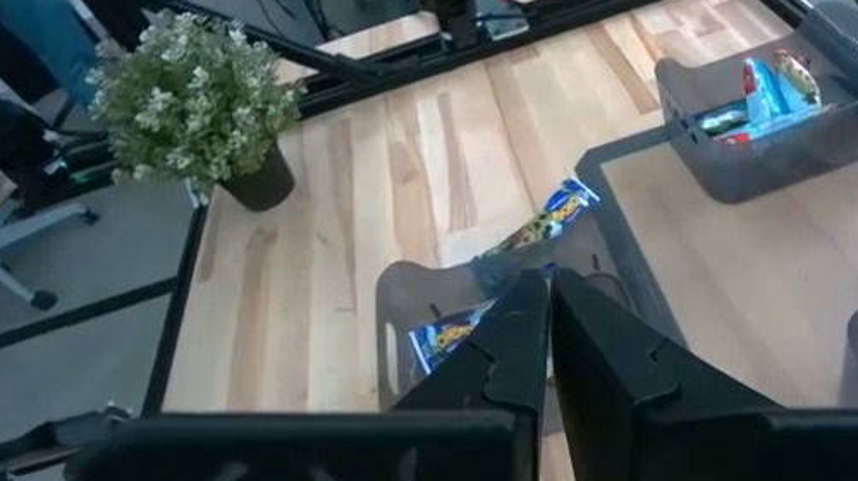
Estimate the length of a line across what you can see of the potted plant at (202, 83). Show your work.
Actual size ≈ 15.6 cm
Opposite edges: (180, 177), (218, 21)
Size in pixels = sqrt((218 - 180)^2 + (177 - 21)^2) = 161 px
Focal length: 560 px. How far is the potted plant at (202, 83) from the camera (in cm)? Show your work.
Depth = focal length * actual size / size in pixels = 560 * 15.6 / 161 = 54.3 cm
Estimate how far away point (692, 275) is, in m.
0.459
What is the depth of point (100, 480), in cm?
3.4
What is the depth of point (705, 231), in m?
0.484
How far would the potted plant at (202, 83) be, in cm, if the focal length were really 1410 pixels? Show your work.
Depth = focal length * actual size / size in pixels = 1410 * 15.6 / 161 = 136.6 cm
